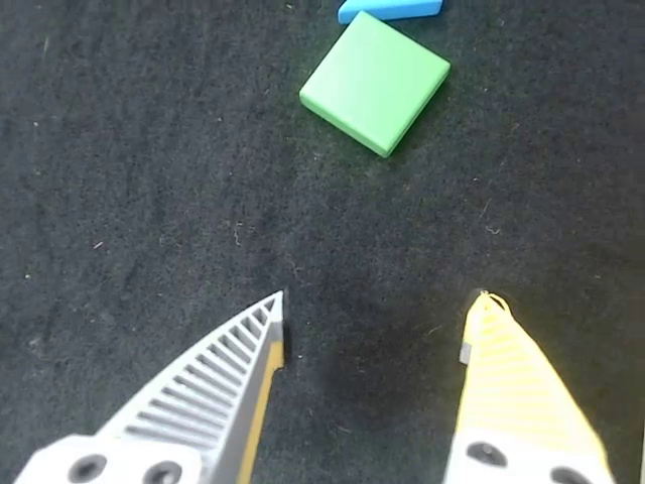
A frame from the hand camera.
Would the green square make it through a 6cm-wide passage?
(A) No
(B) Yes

(B) Yes

